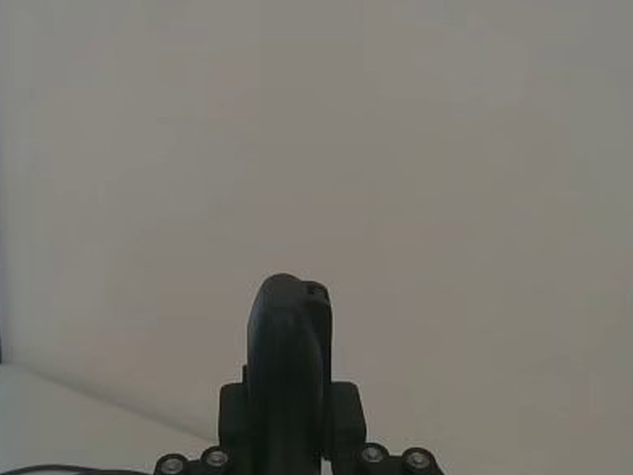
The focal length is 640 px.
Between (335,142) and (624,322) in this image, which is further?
(335,142)

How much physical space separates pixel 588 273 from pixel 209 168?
317 millimetres

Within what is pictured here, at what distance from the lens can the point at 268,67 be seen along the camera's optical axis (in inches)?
20.62

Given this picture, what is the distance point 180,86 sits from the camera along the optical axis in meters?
0.567

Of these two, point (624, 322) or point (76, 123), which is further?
point (76, 123)

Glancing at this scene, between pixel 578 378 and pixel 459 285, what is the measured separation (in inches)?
4.02

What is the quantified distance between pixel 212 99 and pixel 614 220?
328 mm

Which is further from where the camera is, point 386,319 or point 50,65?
point 50,65

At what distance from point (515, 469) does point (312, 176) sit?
273 mm

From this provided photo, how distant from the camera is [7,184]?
2.313 feet

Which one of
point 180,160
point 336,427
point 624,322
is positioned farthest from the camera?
point 180,160

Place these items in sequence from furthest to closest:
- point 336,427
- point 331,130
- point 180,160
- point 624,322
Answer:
point 180,160 > point 331,130 > point 624,322 > point 336,427

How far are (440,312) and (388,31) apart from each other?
21.0cm

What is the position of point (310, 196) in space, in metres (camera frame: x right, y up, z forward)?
(-0.006, 0.033, 0.525)

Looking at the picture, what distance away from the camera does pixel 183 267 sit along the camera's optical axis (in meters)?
0.599

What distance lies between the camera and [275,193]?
21.21 inches

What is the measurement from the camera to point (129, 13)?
1.904 ft

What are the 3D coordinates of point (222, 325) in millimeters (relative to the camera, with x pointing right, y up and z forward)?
(-89, -83, 589)

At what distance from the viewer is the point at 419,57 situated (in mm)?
466

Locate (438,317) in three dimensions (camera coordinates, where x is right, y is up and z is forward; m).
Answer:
(0.091, -0.061, 0.491)

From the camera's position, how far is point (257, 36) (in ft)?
1.718

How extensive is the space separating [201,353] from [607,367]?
350 millimetres

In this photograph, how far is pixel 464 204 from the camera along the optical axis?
1.535ft
